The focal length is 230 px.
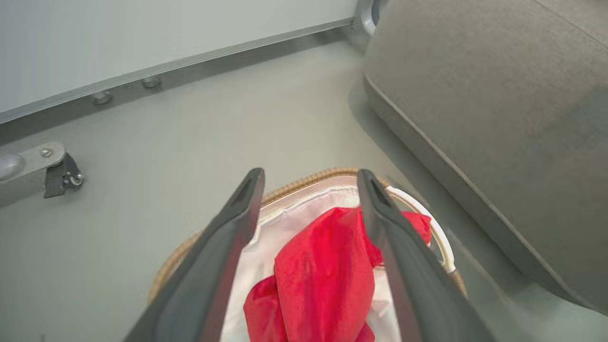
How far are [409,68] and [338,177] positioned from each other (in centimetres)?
21.9

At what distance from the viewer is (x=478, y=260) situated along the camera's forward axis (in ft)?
1.343

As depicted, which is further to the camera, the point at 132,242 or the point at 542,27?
the point at 132,242

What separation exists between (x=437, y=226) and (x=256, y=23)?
1.706ft

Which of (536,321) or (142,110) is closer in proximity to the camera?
(536,321)

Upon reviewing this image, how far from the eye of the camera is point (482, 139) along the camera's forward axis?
312 mm

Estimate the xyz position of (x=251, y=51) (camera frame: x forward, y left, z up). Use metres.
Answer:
(0.632, 0.148, 0.307)

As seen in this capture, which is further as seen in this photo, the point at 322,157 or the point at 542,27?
the point at 322,157

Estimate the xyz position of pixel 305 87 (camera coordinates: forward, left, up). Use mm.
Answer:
(585, -1, 191)

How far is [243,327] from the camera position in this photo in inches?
10.65

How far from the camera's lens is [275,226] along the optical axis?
0.307 metres

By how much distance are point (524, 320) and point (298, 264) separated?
435 mm

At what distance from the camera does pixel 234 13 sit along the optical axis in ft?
1.508

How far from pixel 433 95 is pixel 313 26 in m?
0.393

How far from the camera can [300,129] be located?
0.514 meters

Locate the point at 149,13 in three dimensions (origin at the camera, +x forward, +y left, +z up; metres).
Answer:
(0.381, 0.267, 0.256)

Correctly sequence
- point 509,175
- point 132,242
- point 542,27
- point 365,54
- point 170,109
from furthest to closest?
point 170,109 > point 365,54 > point 132,242 > point 509,175 > point 542,27

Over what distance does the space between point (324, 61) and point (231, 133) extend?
1.134 feet

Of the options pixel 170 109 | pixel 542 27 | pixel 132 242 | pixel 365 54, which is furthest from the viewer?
pixel 170 109

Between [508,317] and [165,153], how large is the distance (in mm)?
682

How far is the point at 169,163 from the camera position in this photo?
0.436 meters

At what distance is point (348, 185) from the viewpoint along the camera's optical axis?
0.311 m

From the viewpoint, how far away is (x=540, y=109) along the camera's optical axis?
0.249m
